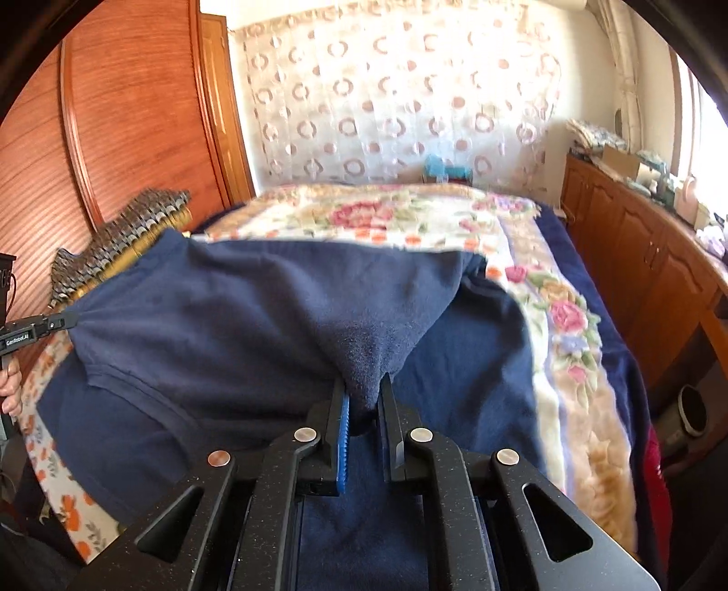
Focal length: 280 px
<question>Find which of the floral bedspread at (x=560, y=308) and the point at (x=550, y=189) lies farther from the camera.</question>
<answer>point at (x=550, y=189)</answer>
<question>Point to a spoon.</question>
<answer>can't see any spoon</answer>
